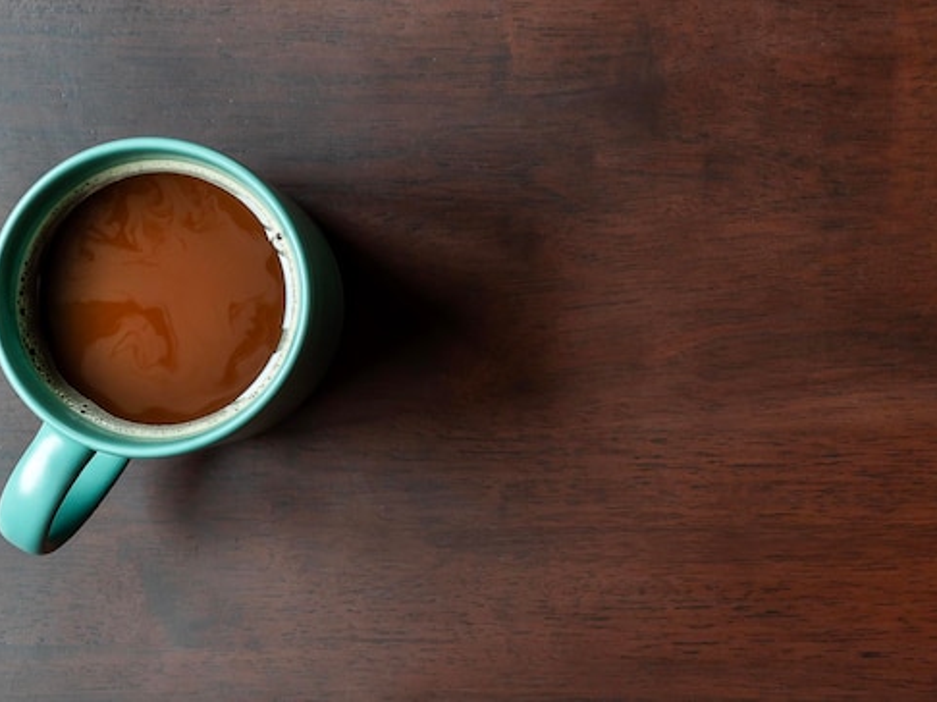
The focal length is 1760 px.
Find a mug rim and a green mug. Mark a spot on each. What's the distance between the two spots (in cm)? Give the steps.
Mug rim: pixel (10, 292), depth ~ 47.1 cm
Green mug: pixel (80, 419), depth ~ 46.8 cm
Gap in the image plane ~ 3.9 cm
Depth gap = 47.1 - 46.8 = 0.3 cm
Distance = sqrt(gap in the image plane**2 + depth gap**2) = sqrt(3.9**2 + 0.3**2) = 3.9 cm
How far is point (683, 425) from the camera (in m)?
0.52
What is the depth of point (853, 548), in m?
0.53
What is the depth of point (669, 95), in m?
0.52
